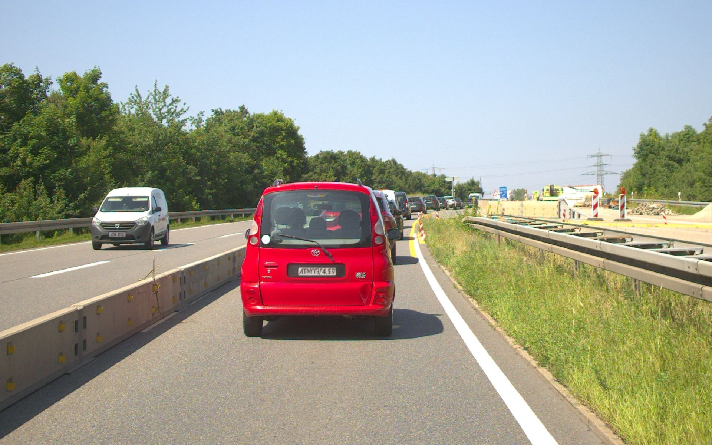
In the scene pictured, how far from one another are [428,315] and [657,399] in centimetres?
868

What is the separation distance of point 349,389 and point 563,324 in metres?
3.25

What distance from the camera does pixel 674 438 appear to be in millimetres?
6962

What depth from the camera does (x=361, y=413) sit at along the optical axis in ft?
29.5

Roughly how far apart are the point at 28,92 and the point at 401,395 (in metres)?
46.9

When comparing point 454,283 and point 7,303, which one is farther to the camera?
point 454,283

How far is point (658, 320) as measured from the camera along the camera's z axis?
11240mm

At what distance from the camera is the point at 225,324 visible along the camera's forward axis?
14.9 m

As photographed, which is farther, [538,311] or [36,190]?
[36,190]

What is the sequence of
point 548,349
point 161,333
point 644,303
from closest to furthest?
point 548,349
point 644,303
point 161,333

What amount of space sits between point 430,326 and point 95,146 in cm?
4370

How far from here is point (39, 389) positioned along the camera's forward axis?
947cm

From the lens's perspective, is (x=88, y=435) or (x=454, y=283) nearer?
(x=88, y=435)

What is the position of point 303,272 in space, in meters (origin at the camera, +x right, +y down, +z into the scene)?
(-0.51, 0.55, 13.06)

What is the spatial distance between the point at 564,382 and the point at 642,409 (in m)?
2.65

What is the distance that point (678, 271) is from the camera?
421 inches

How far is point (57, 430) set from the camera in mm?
8162

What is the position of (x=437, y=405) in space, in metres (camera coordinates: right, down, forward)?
(0.60, 1.35, 9.18)

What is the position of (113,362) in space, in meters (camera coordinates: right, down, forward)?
(-2.19, 1.31, 11.55)

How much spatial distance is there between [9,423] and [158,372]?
2516mm

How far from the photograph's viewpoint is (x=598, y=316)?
41.4 feet

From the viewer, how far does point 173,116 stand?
72.6 m

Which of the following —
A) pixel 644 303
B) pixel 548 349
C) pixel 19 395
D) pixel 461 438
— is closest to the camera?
pixel 461 438
